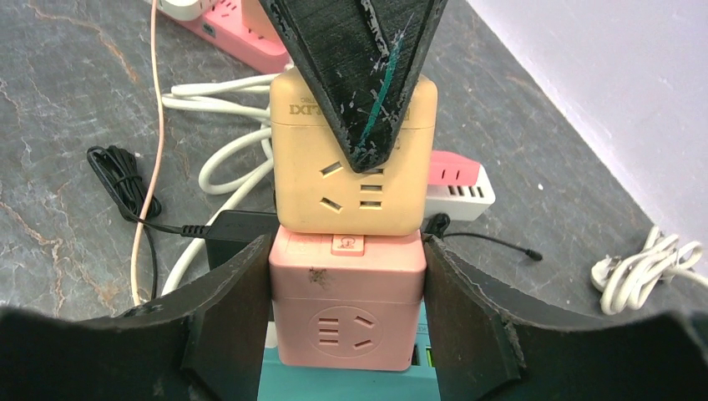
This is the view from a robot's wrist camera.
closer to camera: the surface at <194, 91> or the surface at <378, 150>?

surface at <378, 150>

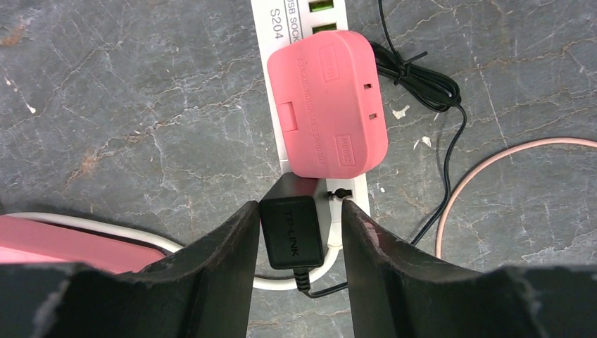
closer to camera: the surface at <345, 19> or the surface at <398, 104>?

surface at <345, 19>

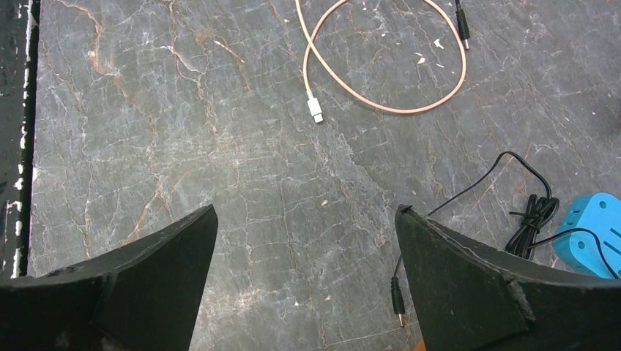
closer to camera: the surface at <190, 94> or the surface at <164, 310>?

surface at <164, 310>

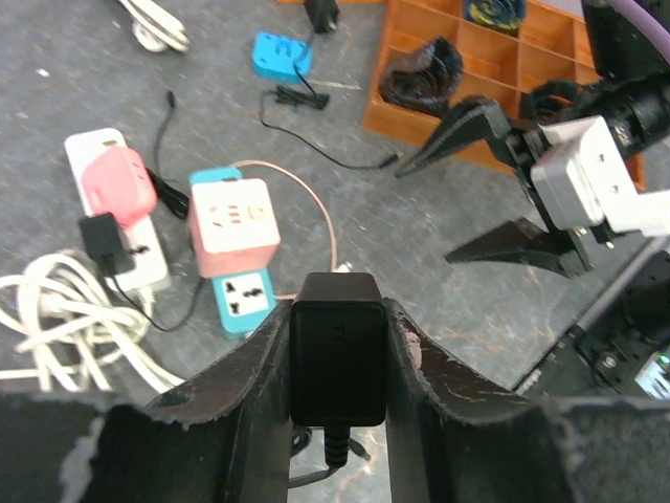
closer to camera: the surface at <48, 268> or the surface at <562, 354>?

surface at <48, 268>

